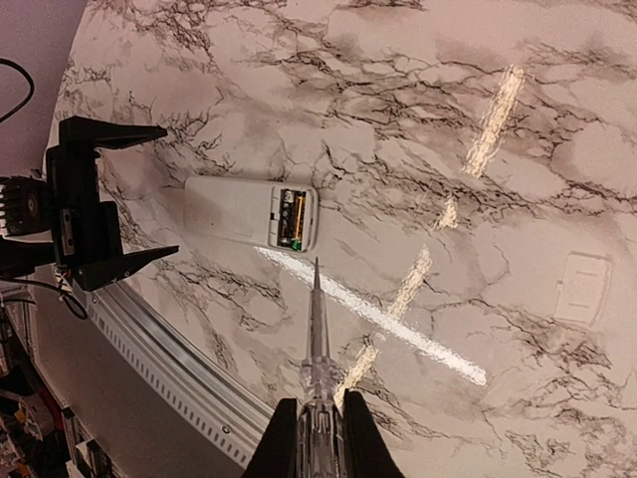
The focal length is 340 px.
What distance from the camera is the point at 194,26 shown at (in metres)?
0.30

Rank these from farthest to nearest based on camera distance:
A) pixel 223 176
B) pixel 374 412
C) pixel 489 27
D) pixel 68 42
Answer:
pixel 68 42 → pixel 223 176 → pixel 374 412 → pixel 489 27

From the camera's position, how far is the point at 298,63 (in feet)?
0.85

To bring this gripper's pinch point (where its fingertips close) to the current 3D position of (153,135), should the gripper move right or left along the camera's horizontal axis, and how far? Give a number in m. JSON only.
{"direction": "left", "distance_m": 0.125}

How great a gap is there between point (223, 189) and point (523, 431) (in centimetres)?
33.3

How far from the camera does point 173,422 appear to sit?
0.40 meters

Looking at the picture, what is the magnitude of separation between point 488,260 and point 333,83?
0.17 metres

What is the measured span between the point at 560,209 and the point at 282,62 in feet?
0.80

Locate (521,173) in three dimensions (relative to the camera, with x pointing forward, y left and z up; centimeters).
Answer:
(20.0, -14.2, 4.2)

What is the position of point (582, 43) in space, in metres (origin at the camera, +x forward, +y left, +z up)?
(0.162, -0.192, 0.136)

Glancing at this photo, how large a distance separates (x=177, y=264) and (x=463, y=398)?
0.30 m

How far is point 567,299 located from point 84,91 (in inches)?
24.53

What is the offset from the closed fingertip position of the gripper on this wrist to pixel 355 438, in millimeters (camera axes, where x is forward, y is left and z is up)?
(-25, -8, 5)

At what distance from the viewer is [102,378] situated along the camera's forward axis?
48.1cm

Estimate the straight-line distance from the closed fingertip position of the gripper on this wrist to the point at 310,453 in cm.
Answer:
2.1

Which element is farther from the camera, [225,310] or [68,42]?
[68,42]

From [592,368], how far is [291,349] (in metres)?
0.26

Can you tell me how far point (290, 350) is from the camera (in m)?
0.30

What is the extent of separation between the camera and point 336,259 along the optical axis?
267mm

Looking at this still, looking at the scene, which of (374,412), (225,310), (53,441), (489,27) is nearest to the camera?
(489,27)

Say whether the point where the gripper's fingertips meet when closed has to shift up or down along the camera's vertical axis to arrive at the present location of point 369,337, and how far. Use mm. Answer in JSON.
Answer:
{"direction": "down", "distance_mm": 29}

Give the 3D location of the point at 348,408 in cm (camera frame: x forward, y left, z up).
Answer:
(8.1, -1.0, -4.4)

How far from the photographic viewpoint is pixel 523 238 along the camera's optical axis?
0.671ft

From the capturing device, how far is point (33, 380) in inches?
69.26

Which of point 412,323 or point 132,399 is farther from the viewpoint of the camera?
point 132,399

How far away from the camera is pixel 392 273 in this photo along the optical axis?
24.9 centimetres

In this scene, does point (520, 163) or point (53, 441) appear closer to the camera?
point (520, 163)
